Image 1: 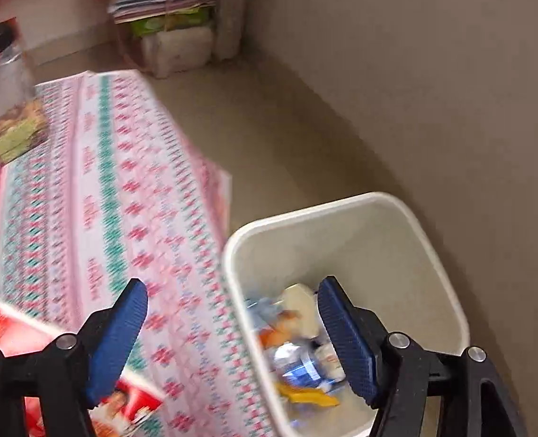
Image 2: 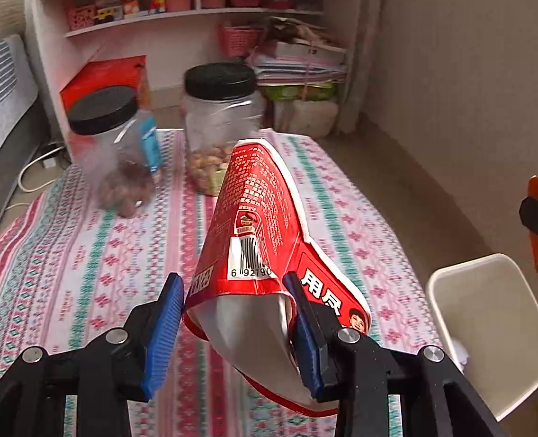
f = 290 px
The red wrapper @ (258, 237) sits 10 cm from the camera.
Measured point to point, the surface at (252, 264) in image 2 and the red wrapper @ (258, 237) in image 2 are 1 cm apart.
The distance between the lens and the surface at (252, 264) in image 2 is 10 cm.
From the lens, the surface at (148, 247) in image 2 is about 34 cm away.
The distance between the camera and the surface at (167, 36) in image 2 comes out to 97 cm.
